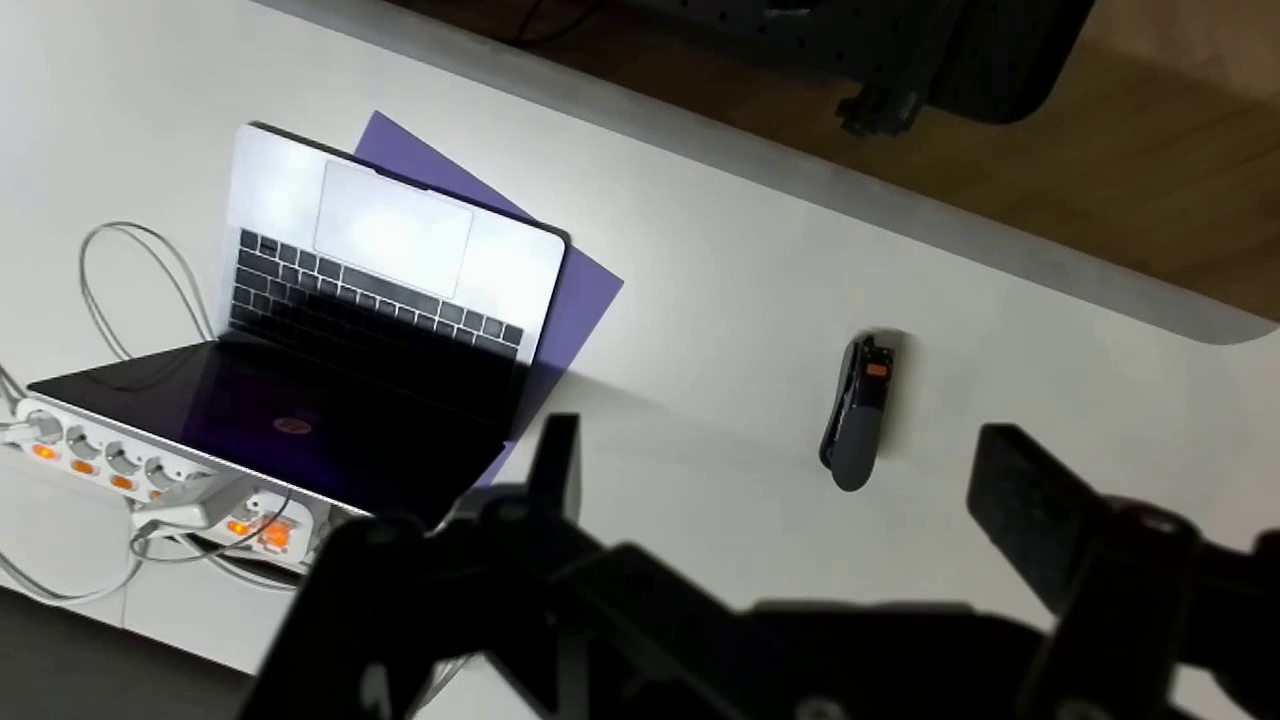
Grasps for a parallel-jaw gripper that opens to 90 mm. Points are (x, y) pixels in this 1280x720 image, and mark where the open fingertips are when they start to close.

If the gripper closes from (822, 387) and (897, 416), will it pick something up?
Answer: Yes

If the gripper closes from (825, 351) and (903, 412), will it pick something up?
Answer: Yes

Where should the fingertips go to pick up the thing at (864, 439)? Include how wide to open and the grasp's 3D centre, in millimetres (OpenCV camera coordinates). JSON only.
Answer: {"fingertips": [[826, 404], [887, 416]], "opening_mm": 53, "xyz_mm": [185, 41, 640]}

